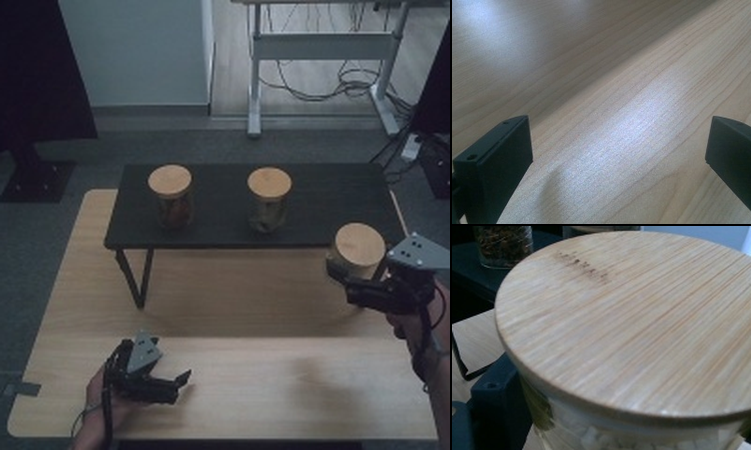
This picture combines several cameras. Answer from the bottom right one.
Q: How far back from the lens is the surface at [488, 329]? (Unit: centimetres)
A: 60.1 cm.
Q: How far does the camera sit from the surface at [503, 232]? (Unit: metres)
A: 0.298 m.
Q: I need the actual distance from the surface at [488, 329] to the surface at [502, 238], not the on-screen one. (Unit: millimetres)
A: 345 mm.
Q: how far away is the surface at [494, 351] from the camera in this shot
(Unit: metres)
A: 0.539 m.
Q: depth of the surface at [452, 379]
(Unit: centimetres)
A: 46.7 cm.
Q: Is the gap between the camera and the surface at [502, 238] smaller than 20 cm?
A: No.
